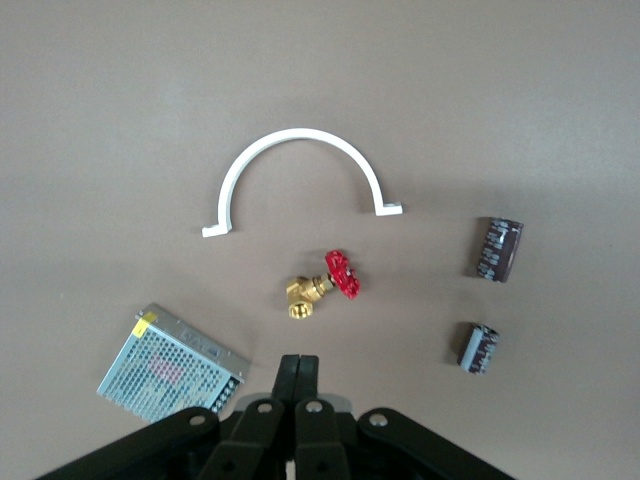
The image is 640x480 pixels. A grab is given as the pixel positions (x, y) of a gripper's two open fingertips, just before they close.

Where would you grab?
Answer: [[481, 284], [506, 209]]

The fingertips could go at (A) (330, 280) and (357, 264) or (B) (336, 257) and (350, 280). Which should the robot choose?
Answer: A

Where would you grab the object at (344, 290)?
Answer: [[326, 280], [358, 259]]

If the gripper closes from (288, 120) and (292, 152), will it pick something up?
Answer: Yes

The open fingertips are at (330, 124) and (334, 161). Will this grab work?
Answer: Yes

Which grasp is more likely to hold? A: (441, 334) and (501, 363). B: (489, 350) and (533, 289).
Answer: A

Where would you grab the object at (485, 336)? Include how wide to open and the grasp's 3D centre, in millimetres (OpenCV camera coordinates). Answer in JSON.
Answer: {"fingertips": [[451, 372], [496, 313]], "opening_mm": 81, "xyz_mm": [164, 108, 420]}

